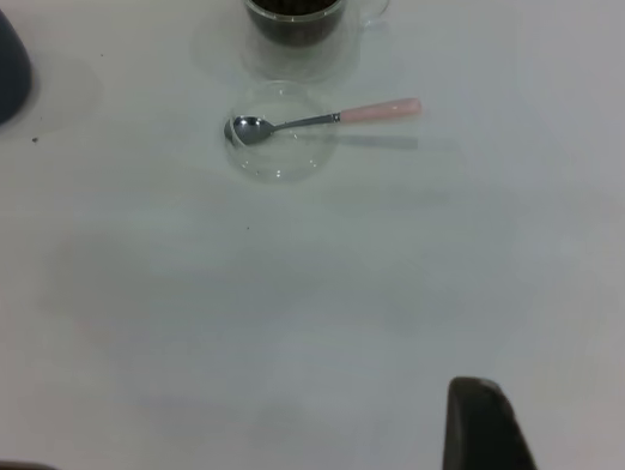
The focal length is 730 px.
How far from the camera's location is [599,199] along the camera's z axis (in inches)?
21.17

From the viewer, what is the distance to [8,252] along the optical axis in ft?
1.696

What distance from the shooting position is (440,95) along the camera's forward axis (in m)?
0.583

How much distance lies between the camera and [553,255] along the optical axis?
1.693ft

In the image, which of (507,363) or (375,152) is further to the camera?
(375,152)

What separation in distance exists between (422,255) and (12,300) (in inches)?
11.23

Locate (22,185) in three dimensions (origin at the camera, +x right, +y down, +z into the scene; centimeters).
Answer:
(-21.7, -3.7, 54.3)

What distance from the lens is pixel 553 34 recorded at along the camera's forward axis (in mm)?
612

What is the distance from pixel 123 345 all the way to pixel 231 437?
9.6cm

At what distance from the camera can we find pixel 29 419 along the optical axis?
0.462m

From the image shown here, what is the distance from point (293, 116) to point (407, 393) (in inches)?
9.17

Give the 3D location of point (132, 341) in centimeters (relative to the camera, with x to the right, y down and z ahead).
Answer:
(-12.0, 7.1, 48.6)

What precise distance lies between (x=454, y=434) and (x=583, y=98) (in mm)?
526

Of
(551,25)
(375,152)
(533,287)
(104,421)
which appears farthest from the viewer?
(551,25)

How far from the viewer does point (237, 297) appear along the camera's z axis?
50.1cm

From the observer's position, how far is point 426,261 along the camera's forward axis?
514mm

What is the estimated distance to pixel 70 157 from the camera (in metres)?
0.554

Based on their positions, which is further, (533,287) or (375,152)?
(375,152)

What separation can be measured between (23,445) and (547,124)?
437 mm

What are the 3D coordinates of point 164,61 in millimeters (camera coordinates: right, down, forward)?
(-122, -143, 600)

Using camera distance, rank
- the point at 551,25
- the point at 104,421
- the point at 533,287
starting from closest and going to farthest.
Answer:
the point at 104,421 < the point at 533,287 < the point at 551,25

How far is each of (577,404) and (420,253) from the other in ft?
0.457
